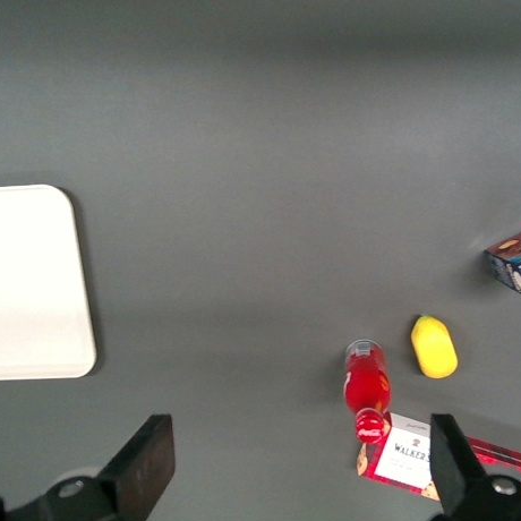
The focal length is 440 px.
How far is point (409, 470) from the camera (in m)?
0.580
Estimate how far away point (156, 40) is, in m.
0.529
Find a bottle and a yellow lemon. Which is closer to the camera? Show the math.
Bottle: at (366, 379), depth ≈ 47.6 cm
Yellow lemon: at (436, 356), depth ≈ 54.1 cm
Compare the depths: 47.6 < 54.1
Closer: bottle
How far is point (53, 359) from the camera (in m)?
0.611
